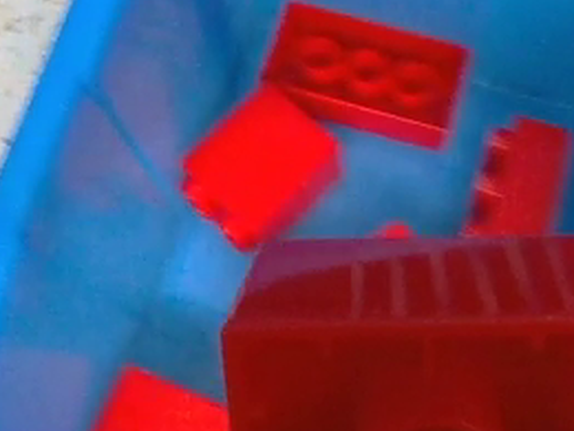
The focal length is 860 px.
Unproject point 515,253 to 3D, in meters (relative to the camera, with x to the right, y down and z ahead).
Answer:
(0.020, 0.003, 0.074)

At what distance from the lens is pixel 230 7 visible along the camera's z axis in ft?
0.908

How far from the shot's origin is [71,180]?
0.203 m

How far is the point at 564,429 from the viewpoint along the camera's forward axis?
0.064 meters

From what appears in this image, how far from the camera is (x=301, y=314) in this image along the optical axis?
0.216 ft

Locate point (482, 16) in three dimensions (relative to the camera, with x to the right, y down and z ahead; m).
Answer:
(0.060, -0.061, 0.258)

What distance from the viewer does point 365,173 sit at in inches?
11.58

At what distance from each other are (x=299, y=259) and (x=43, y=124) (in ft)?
0.425

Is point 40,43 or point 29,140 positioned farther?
point 40,43

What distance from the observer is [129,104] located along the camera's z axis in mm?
223

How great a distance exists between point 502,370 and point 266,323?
1.8cm

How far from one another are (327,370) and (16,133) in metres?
0.144

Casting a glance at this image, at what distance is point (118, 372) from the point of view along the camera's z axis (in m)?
0.264

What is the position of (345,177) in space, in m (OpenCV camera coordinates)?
(0.021, -0.013, 0.294)

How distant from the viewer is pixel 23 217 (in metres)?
0.187

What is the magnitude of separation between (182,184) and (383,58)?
0.077 metres

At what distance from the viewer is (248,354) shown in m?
0.065

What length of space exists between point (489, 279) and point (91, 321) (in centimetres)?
18.0

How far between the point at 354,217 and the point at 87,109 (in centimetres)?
11.5
